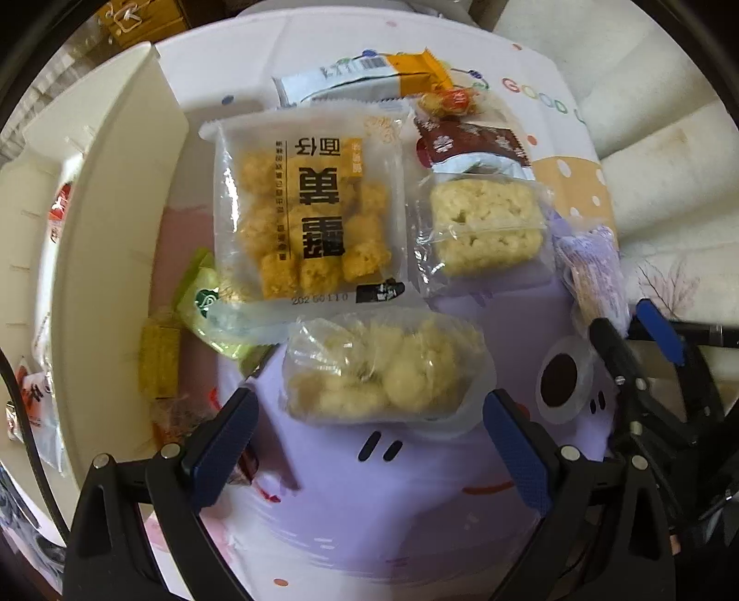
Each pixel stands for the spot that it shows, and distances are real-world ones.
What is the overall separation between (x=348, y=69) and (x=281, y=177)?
127 millimetres

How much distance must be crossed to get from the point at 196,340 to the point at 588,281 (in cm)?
24.2

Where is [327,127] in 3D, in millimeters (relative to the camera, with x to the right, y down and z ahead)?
(-17, -80, 103)

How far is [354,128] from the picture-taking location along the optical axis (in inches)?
4.24

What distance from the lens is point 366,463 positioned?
15.7cm

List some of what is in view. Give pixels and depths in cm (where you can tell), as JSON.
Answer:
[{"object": "rice-crisp bar", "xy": [485, 226], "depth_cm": 13.6}, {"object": "brown wrapper", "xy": [470, 144], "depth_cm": 15.0}, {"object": "yellow candy", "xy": [160, 365], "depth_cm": 12.7}, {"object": "orange-white pack", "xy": [361, 76], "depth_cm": 14.4}, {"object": "white tray", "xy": [106, 223]}, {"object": "green packet", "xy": [203, 301], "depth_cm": 13.7}]

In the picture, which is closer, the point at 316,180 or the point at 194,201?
the point at 316,180

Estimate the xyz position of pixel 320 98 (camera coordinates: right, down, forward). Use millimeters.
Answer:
(-32, -143, 147)

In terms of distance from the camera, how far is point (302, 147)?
101 mm

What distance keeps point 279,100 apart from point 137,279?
0.157m

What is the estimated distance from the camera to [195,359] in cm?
14.9

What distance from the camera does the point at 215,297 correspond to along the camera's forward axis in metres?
0.139

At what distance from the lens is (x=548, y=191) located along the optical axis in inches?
6.03

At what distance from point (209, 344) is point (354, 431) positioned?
3.79 inches

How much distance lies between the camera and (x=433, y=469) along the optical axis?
161 mm

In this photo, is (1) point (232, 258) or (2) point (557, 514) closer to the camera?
(2) point (557, 514)

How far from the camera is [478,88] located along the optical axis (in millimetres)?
173

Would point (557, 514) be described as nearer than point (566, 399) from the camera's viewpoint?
Yes
